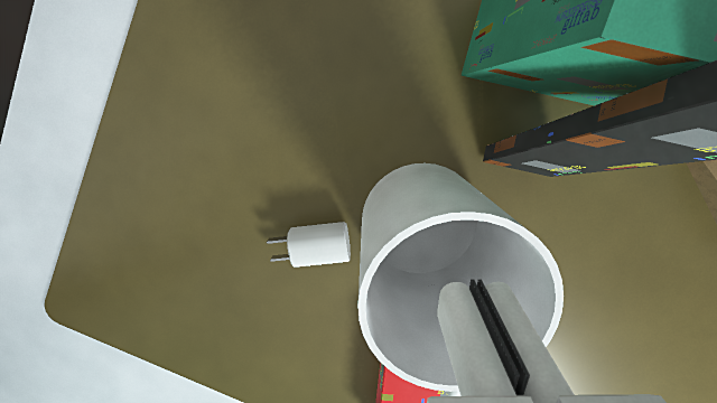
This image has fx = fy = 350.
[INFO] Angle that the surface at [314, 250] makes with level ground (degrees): 2
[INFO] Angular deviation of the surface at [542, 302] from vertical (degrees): 0
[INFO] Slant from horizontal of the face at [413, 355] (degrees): 90
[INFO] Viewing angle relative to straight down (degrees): 16
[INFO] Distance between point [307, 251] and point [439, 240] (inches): 3
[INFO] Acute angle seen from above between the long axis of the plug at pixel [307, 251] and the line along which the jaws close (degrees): 7
